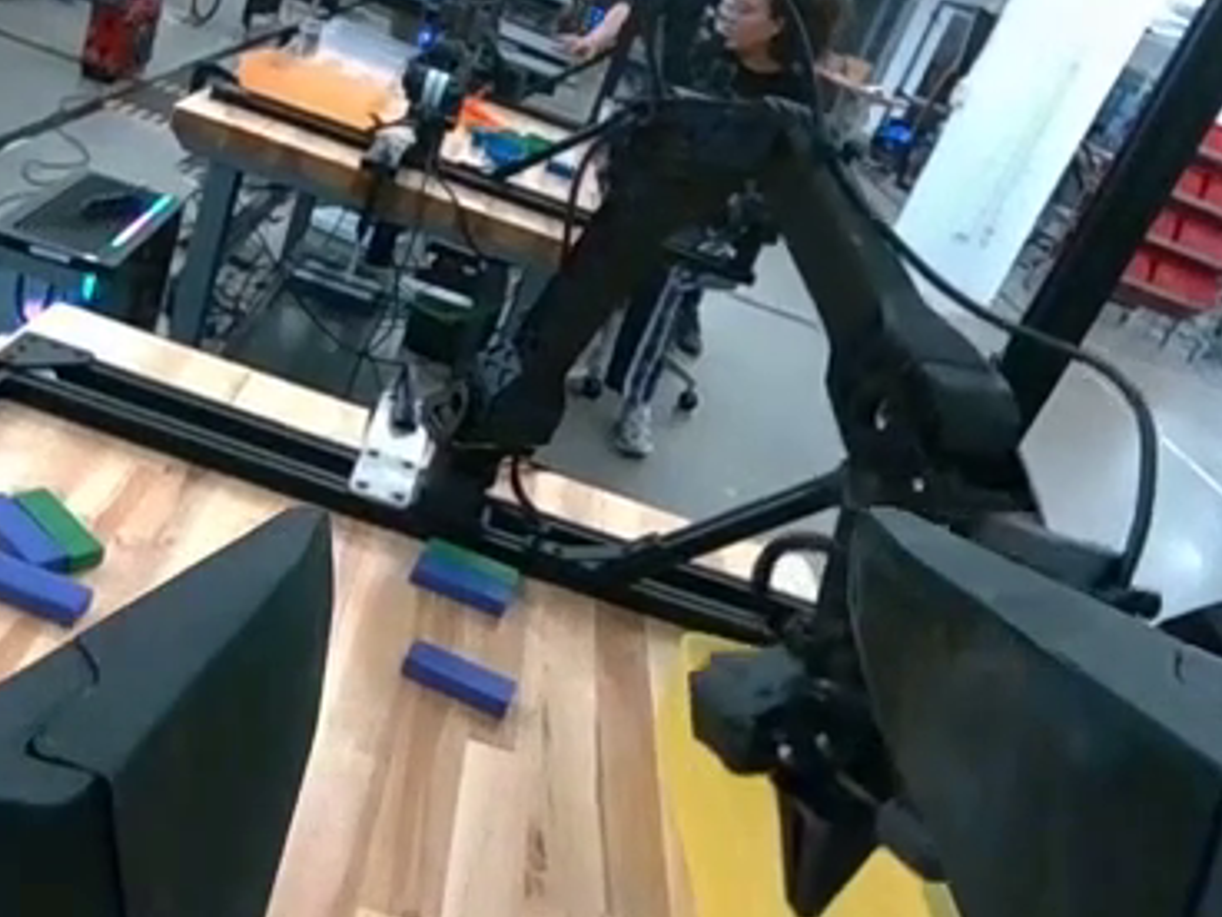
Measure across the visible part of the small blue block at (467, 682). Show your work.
Physical span: about 7.4 cm
Endpoints: (407, 655), (509, 702)
Span in the image = sqrt((509 - 407)^2 + (702 - 655)^2) = 112 px
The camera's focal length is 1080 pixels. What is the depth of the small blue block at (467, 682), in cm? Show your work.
Depth = focal length * physical span / span in the image = 1080 * 7.4 / 112 = 71.4 cm
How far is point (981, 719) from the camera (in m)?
0.083
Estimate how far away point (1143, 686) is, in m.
0.069
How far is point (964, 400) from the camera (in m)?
0.475
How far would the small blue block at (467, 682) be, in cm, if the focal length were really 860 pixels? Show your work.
Depth = focal length * physical span / span in the image = 860 * 7.4 / 112 = 56.8 cm
